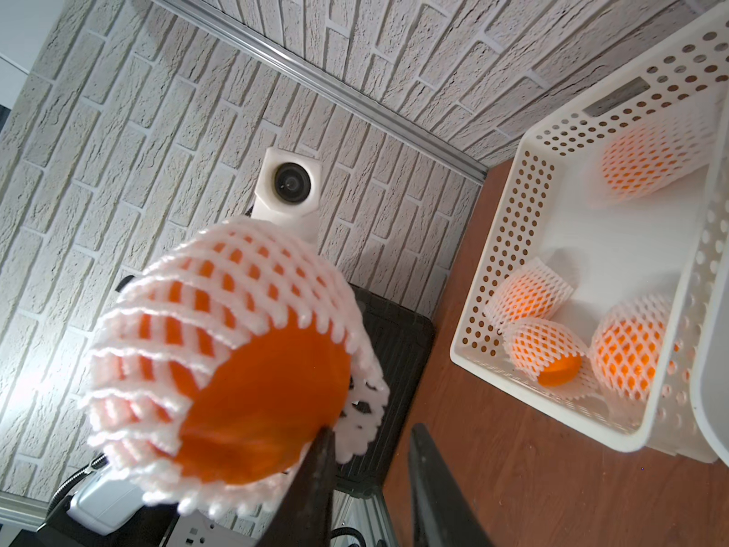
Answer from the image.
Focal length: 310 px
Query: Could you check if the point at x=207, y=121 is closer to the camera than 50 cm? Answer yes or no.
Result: No
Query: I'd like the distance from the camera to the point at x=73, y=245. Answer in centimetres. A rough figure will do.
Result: 63
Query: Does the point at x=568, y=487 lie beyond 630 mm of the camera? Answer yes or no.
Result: No
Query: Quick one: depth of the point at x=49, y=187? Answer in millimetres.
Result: 619
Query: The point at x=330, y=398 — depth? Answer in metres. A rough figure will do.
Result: 0.09
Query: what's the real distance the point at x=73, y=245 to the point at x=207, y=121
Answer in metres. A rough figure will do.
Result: 0.35
